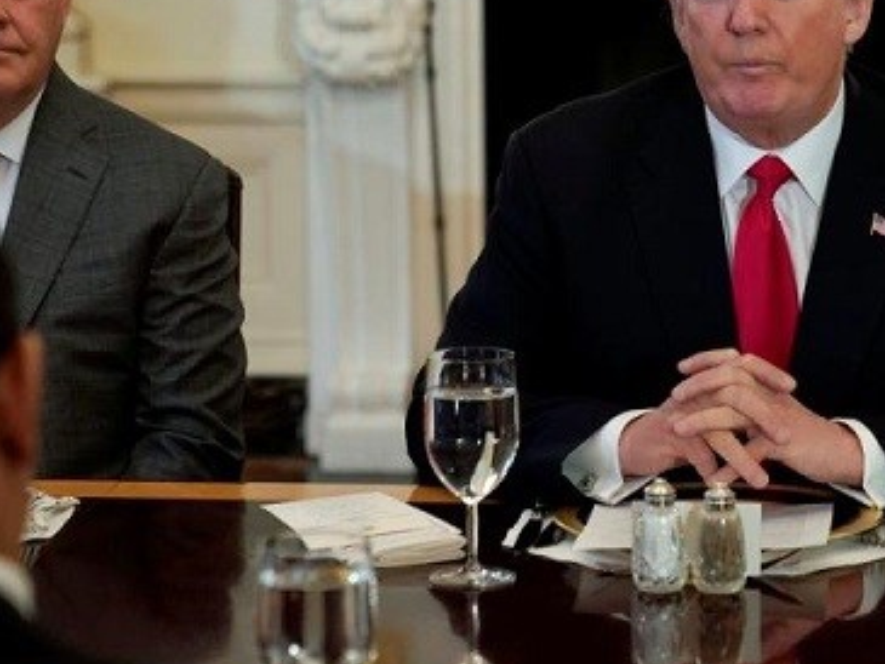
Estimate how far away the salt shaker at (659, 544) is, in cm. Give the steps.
Opposite edges: (659, 479), (659, 595)
True span ≈ 9.8 cm
Span in the image = 595 − 479 = 116 px
Focal length ≈ 2620 px
Depth = focal length × true span ÷ span in the image = 2620 × 9.8 ÷ 116 = 221.3 cm
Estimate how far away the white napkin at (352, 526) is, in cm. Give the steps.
Opposite edges: (265, 504), (461, 554)
True span ≈ 18.9 cm
Span in the image = √((461 − 265)² + (554 − 504)²) = 202 px
Depth = focal length × true span ÷ span in the image = 2620 × 18.9 ÷ 202 = 245.1 cm
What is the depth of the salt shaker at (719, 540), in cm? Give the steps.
Opposite edges: (719, 485), (718, 595)
True span ≈ 9.2 cm
Span in the image = √((719 − 718)² + (595 − 485)²) = 110 px
Depth = focal length × true span ÷ span in the image = 2620 × 9.2 ÷ 110 = 219.1 cm
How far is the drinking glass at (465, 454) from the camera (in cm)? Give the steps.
Opposite edges: (470, 346), (470, 592)
True span ≈ 21.0 cm
Span in the image = 592 − 346 = 246 px
Depth = focal length × true span ÷ span in the image = 2620 × 21.0 ÷ 246 = 223.7 cm
